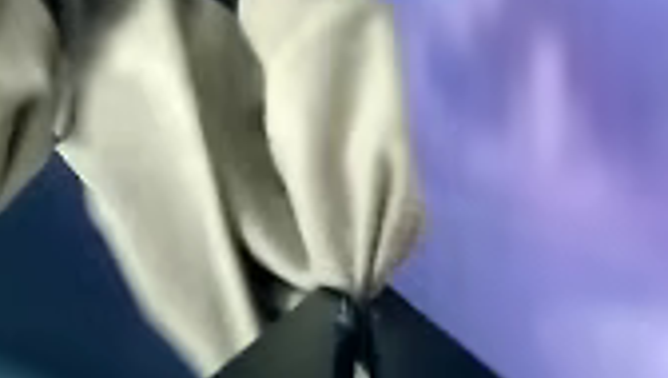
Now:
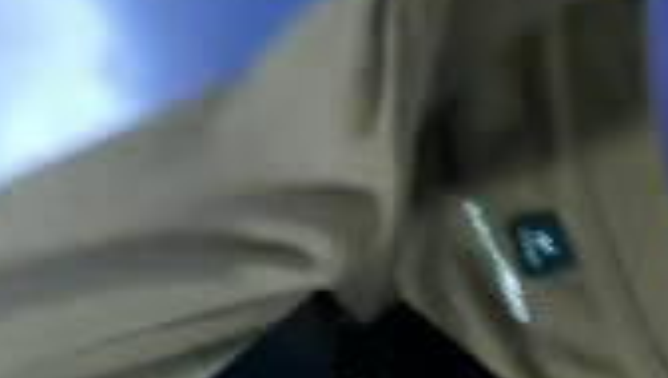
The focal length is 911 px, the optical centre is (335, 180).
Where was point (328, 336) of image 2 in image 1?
on the gripper
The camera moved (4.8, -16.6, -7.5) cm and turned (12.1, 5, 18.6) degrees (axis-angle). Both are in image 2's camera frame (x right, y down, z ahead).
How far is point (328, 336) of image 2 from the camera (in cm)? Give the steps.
Same point in image 1: it moves with the camera, so can't triangulate
Depth by eye ≈ 13.6 cm
